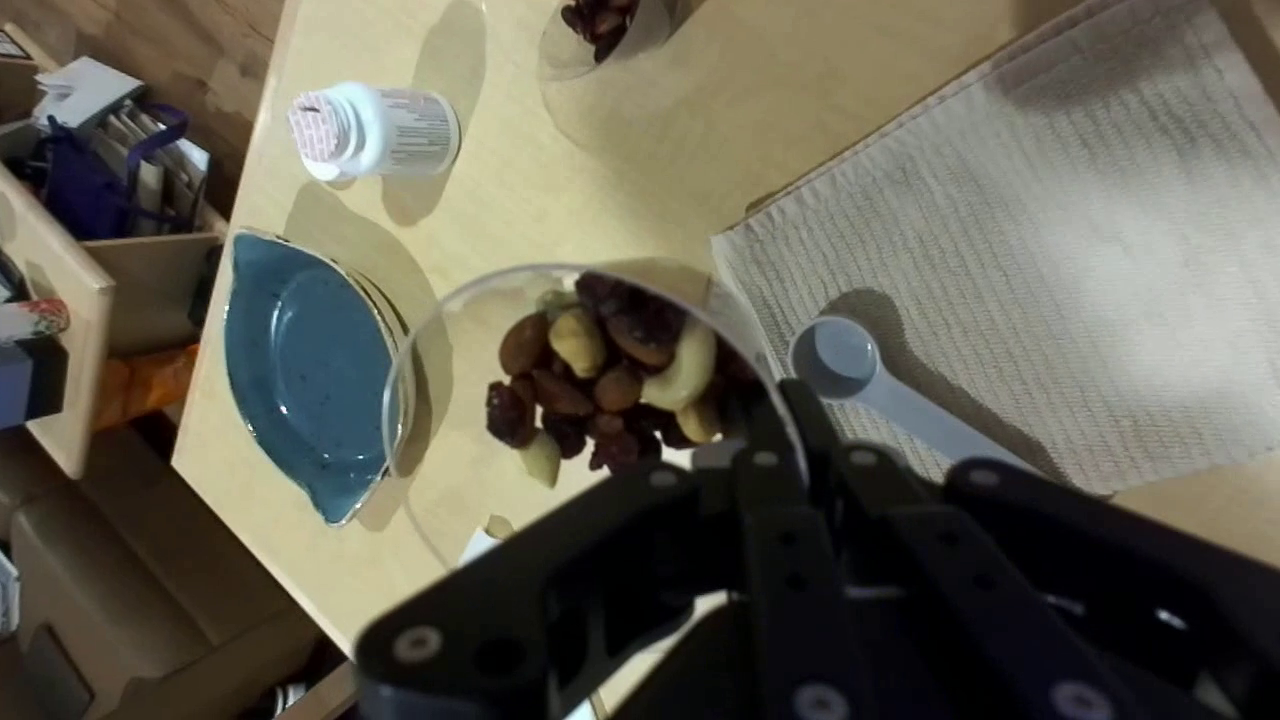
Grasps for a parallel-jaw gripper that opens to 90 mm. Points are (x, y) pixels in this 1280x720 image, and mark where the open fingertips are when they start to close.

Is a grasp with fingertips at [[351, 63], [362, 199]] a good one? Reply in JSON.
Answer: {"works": true}

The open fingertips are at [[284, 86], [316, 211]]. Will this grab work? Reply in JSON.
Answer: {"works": false, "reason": "misses"}

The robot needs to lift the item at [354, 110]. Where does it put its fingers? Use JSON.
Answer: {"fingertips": [[354, 63], [360, 198]]}

